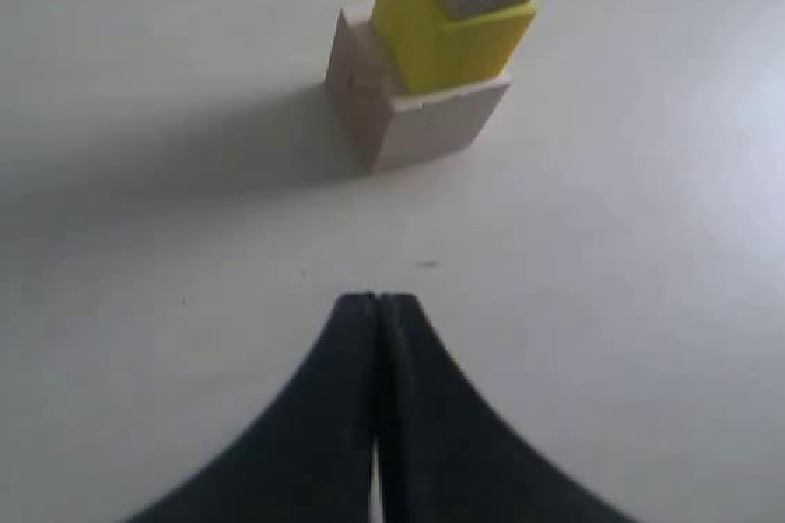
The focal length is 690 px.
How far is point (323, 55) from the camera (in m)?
0.491
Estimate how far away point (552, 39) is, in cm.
54.0
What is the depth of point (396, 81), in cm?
39.1
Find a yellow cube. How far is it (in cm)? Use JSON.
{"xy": [440, 52], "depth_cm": 36.0}
